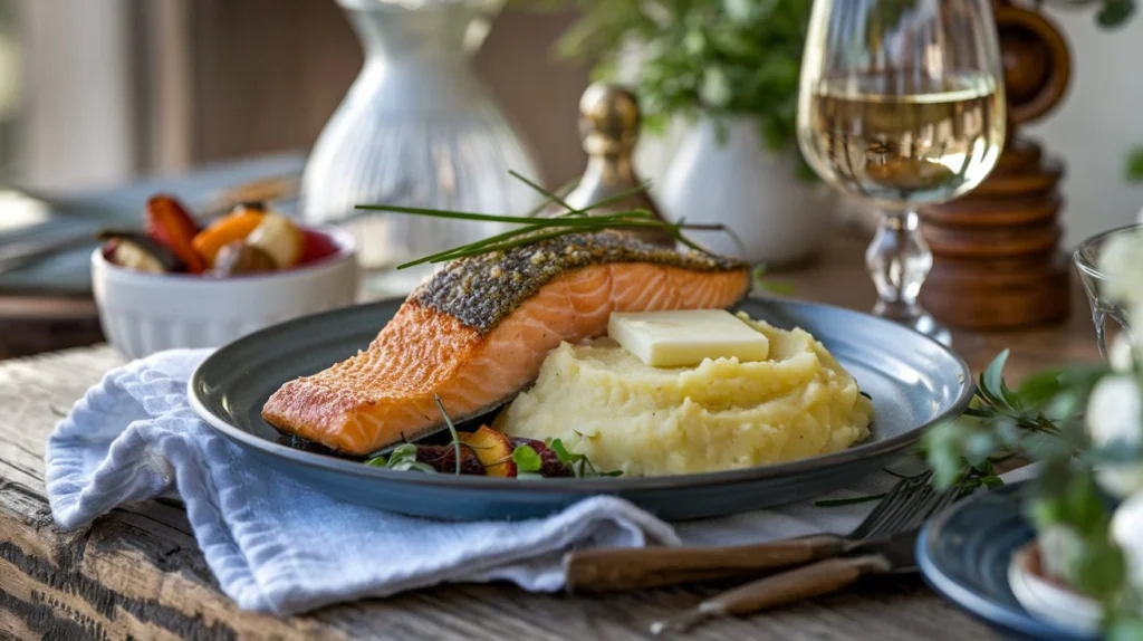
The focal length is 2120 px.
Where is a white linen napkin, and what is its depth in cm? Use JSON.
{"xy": [326, 533], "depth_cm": 68.5}
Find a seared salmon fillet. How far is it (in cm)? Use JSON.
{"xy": [491, 336], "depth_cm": 74.4}
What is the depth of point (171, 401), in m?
0.77
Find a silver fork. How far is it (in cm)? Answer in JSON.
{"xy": [749, 557], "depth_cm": 64.7}
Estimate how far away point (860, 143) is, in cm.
87.6
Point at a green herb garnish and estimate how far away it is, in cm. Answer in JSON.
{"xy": [545, 227], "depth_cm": 79.0}
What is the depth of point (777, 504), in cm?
69.9
